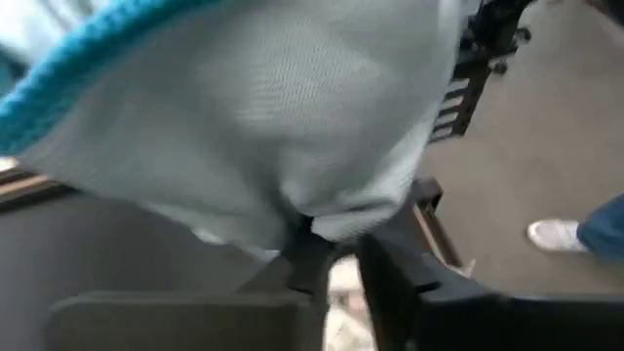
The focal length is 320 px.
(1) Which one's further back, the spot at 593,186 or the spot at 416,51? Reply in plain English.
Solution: The spot at 593,186 is the farther one.
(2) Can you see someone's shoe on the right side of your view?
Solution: Yes, a light-coloured shoe is visible at the right.
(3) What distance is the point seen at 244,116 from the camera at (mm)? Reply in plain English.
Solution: Looks like 78 millimetres.
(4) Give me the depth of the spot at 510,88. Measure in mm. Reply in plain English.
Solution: I'd say 1498 millimetres.
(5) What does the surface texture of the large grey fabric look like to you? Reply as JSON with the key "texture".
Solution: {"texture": "fine mesh-like weave"}
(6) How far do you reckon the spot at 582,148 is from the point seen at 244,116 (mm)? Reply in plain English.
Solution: Estimated: 1651 millimetres.
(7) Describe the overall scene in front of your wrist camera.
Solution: A large piece of grey fabric with a thick blue edge fills much of the upper view, hanging close to the dark gripper at the bottom. Behind it are a dark surface and a grey-brown floor, with a black slatted object near the top. Part of a person in blue trousers is visible at the right, and the image is rather blurry.
